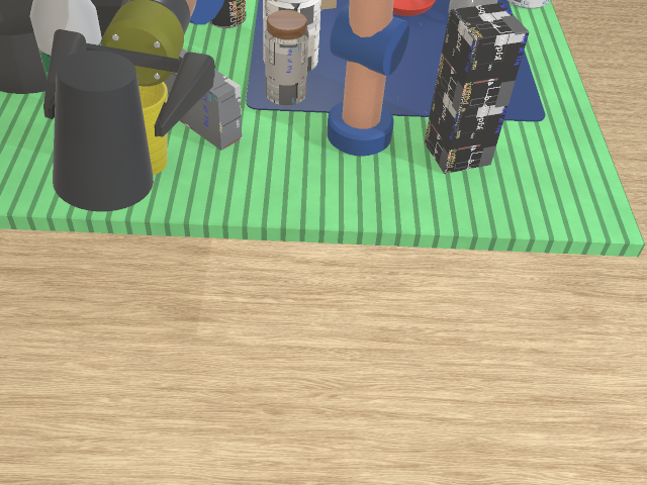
In terms of distance from the camera, by what margin does point 363,100 exceed the cup @ 99,133? No need to be exact.
18 inches

Distance of the box @ 473,85 from the lens? No need to be exact.
35 inches

Is the jar @ 286,58 further away from the camera than point 58,51?
Yes

What's the range from the camera to point 208,139? No need to be exact.
40 inches

